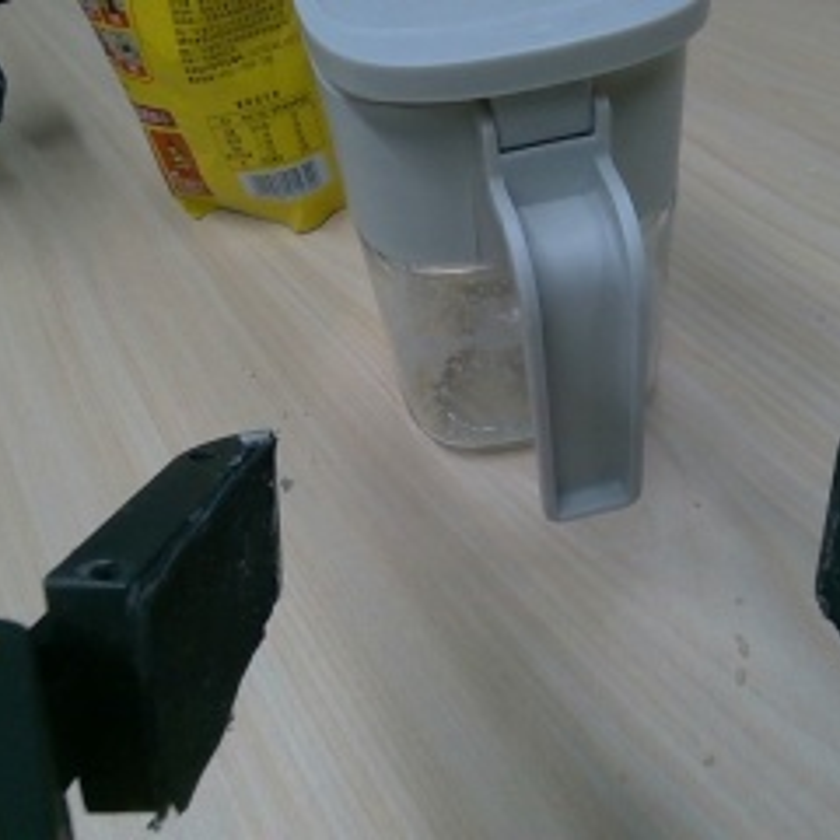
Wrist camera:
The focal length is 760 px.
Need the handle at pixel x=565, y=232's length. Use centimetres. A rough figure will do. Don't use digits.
Eight centimetres
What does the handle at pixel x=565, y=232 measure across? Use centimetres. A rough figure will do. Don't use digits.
Two centimetres
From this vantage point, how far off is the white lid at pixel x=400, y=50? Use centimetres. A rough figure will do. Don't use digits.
Thirteen centimetres
